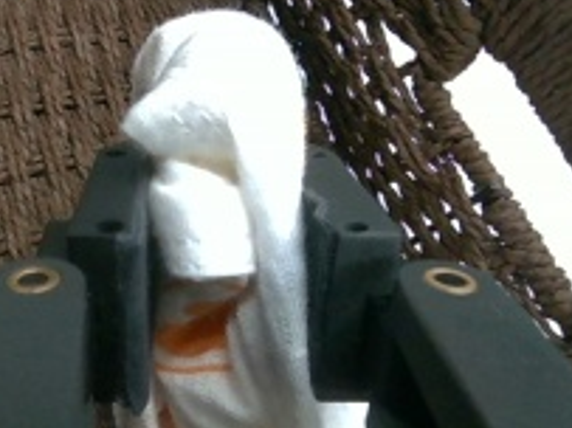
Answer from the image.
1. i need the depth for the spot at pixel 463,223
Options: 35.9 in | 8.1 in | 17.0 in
8.1 in
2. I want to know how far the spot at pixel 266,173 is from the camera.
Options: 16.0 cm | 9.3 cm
9.3 cm
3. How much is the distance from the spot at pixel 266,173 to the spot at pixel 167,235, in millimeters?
17 mm
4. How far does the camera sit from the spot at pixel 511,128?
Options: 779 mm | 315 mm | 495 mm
315 mm
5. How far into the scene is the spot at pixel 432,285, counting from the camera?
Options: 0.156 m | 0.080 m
0.080 m
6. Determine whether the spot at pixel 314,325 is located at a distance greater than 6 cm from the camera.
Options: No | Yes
Yes
